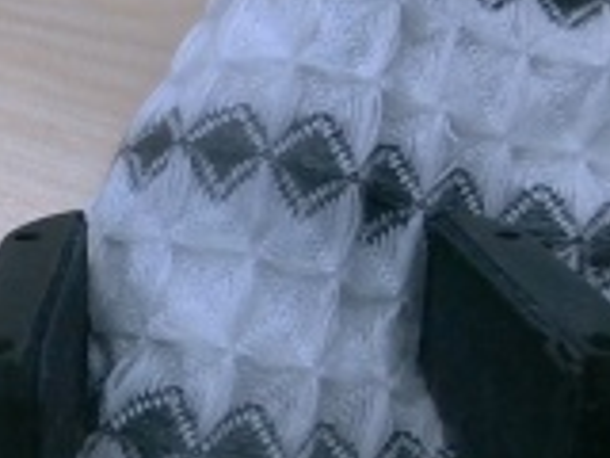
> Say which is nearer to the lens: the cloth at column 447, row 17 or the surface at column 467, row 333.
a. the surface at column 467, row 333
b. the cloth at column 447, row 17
a
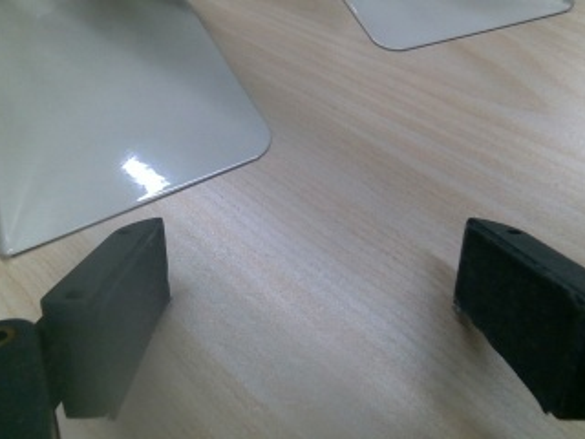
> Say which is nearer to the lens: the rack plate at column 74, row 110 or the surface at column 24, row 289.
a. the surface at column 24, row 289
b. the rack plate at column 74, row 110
a
